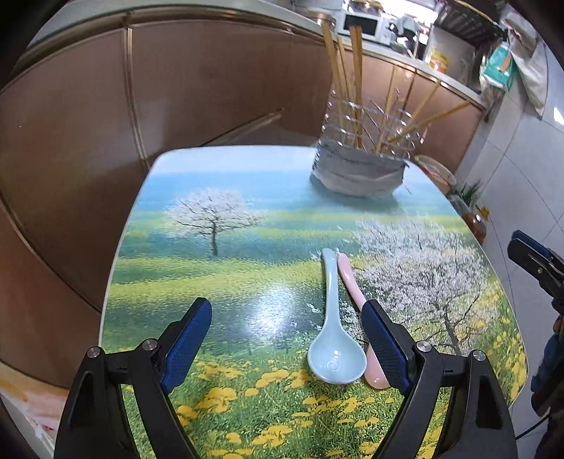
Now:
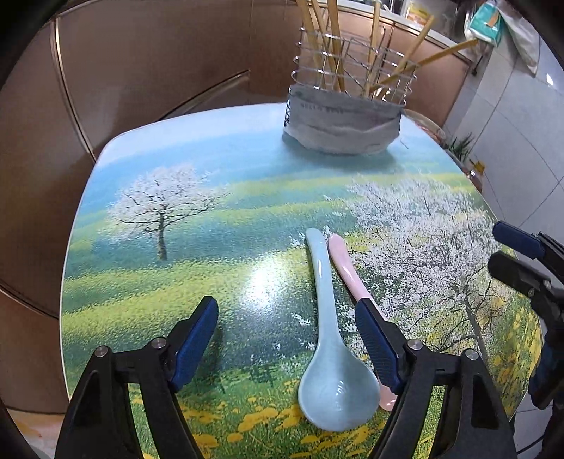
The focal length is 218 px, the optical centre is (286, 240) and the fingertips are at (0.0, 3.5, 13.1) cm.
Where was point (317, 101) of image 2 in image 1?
[339, 153]
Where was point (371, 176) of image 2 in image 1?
[376, 215]
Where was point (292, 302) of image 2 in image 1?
[308, 296]
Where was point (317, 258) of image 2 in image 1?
[328, 268]
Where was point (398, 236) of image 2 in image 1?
[391, 261]
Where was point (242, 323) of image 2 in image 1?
[271, 306]
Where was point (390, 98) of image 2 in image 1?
[396, 153]
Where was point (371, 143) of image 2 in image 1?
[378, 189]
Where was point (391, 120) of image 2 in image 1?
[395, 171]
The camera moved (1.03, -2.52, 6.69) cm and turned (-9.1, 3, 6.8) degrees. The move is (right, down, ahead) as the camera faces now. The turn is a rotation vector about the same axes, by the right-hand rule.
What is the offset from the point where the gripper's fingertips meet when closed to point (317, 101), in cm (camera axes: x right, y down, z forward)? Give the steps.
In image 1: (339, 153)
Lens distortion: too large to triangulate
Depth by eye ≈ 18.5 cm
Right of the camera ≈ 3.1 cm
Down from the camera ≈ -14.0 cm
From the fingertips = (right, down, depth) − fingertips = (3.1, -14.0, 18.5) − (0.0, 3.5, 13.1) = (3.1, -17.5, 5.4) cm
Is that point where the fingertips would close? no
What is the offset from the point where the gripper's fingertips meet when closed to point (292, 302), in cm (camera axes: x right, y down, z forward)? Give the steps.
In image 1: (308, 296)
Lens distortion: small
Corrected for the turn = (308, 296) rotated by (9.1, -3, -6.8) degrees = (300, 258)
Disparity in y = 258 − 302 = -44 px
Pixels from centre = 258 − 240 = 18 px
Depth = (focal length × move down − pixels from centre × move ahead) ÷ disparity = (218 × (-2.52) − 18 × 6.69) ÷ (-44) = (-549.36 − 120.42) ÷ (-44) = -669.78 ÷ (-44) = 15.2 cm
Right of the camera = (x − centre x) × depth ÷ focal length = (292 − 286) × 15.2 ÷ 218 = 0.4 cm
Down from the camera = (y − centre y) × depth ÷ focal length = (302 − 240) × 15.2 ÷ 218 = 4.3 cm
From the fingertips = (right, down, depth) − fingertips = (0.4, 4.3, 15.2) − (0.0, 3.5, 13.1) = (0.4, 0.8, 2.1) cm
Is that point where the fingertips would close? no
